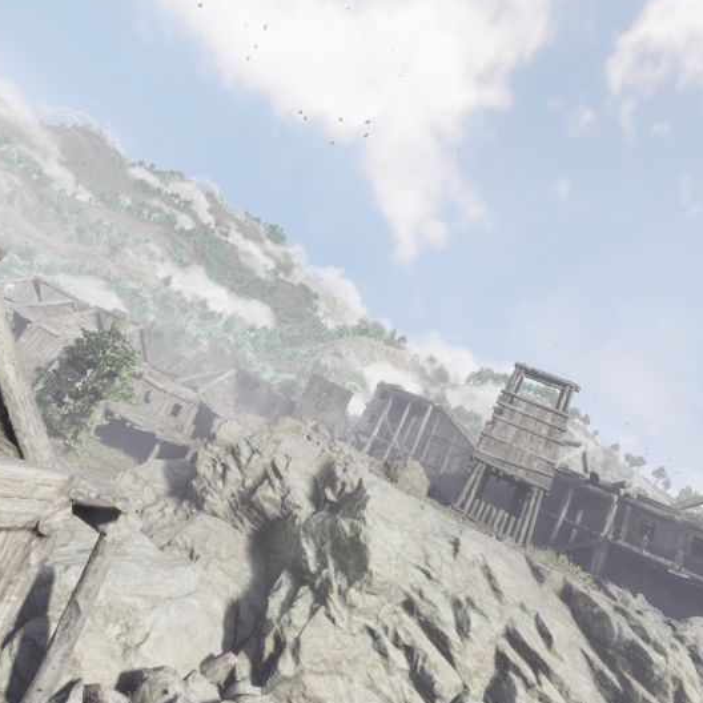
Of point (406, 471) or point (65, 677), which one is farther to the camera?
point (406, 471)

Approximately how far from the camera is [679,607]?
66.9 feet

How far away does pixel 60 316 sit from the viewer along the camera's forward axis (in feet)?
116

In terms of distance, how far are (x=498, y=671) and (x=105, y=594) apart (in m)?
10.3

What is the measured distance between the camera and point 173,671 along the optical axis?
9219 mm

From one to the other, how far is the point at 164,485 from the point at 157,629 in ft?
26.2

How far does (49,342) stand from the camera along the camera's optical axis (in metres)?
33.3

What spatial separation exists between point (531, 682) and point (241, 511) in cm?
1021

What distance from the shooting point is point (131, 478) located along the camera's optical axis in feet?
58.3

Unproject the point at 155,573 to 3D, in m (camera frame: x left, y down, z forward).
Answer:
(5.47, 6.27, 12.16)

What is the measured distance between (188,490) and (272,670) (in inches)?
324

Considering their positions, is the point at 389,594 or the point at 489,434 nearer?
the point at 389,594

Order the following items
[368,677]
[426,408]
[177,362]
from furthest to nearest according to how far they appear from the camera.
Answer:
[177,362]
[426,408]
[368,677]

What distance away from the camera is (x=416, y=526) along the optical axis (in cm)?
1352

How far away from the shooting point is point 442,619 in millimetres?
11301

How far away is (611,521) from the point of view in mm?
22377

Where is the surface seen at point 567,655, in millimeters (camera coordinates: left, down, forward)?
(-6099, 8582, 11728)

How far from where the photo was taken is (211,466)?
1693 centimetres

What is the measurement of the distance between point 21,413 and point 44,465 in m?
1.03

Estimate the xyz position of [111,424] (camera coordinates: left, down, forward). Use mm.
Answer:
(17088, 5308, 31122)

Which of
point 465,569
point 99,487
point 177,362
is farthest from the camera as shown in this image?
point 177,362

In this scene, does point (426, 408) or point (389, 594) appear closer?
point (389, 594)

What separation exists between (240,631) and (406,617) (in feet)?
15.3
